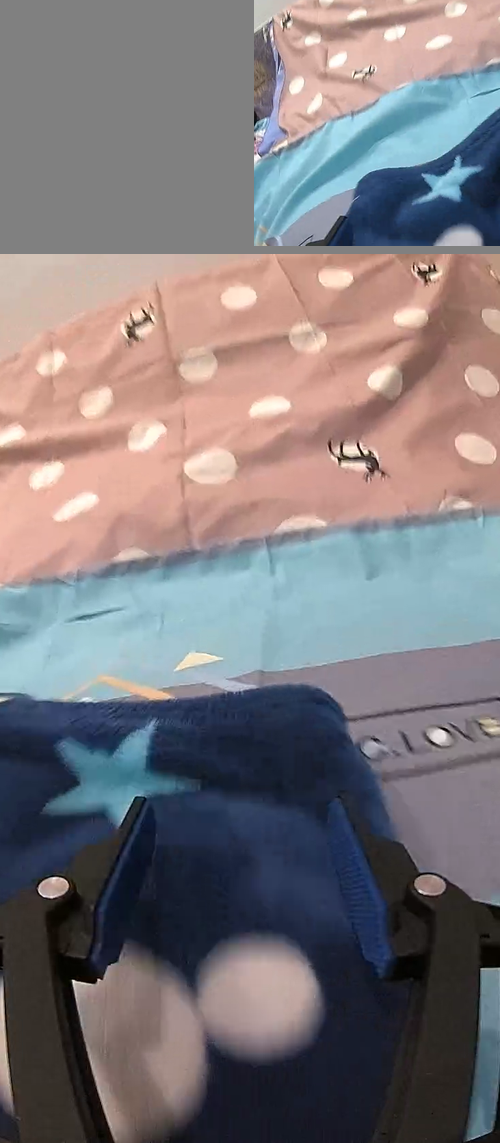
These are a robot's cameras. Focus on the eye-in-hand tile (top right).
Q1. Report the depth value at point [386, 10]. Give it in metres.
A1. Roughly 0.757 metres.

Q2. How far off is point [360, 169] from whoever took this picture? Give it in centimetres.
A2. Roughly 40.3 centimetres.

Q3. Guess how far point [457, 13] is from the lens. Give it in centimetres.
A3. Roughly 63.9 centimetres.

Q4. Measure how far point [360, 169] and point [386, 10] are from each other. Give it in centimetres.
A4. Roughly 57.5 centimetres.

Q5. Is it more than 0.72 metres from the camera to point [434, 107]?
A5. No.

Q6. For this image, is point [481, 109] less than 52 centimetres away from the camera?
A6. Yes.

